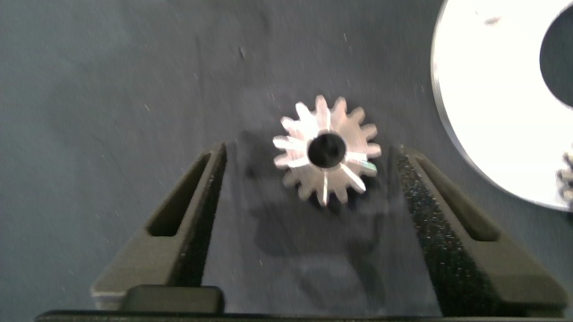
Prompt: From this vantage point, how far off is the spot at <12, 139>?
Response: I'd say 14.2 cm.

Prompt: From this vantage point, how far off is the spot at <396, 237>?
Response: I'd say 14.1 cm.

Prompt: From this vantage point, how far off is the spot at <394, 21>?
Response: I'd say 13.2 cm.

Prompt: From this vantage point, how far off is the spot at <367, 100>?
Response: I'd say 13.6 cm.

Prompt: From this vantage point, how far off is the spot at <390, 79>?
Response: I'd say 13.5 cm.

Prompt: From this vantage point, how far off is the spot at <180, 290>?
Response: I'd say 6.2 cm.

